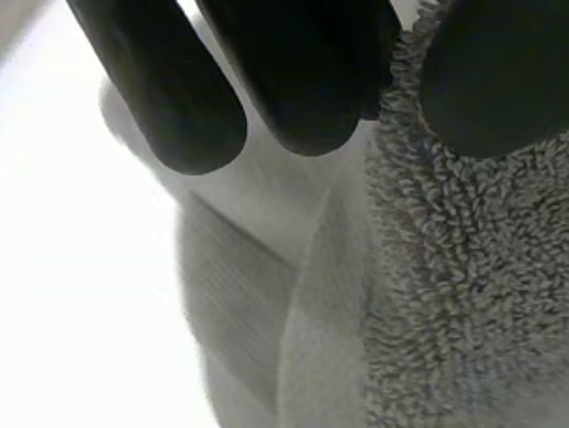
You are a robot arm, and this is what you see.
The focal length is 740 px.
Which is farther from the spot the photo was taken from, the spot at (x=153, y=212) or the spot at (x=66, y=21)? Answer in a sentence.
The spot at (x=66, y=21) is farther.

does the spot at (x=151, y=312) sit further than 20 cm away from the lens
Write 1 for yes and 0 for no.
1

The spot at (x=42, y=148) is how far from the camera? Tell me briefly.
Somewhere near 52.7 cm.

